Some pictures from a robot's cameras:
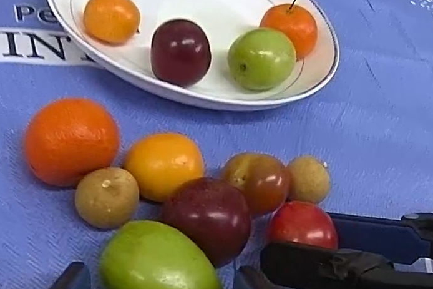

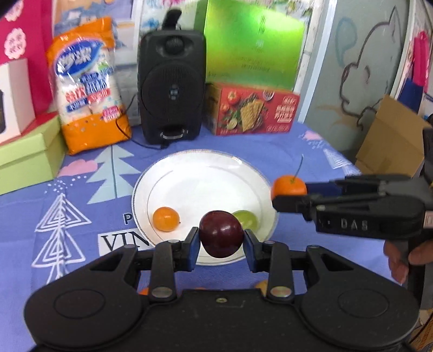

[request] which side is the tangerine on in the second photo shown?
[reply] Right.
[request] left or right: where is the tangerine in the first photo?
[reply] Left.
